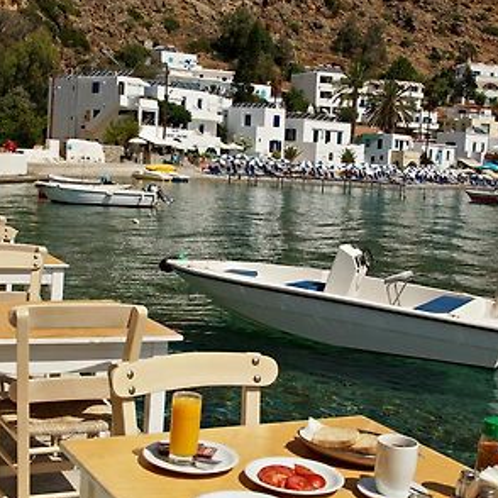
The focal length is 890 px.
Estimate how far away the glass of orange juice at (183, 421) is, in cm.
263.5
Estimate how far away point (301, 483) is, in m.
2.52
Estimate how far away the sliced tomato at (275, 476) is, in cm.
256.8
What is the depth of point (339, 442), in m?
2.81
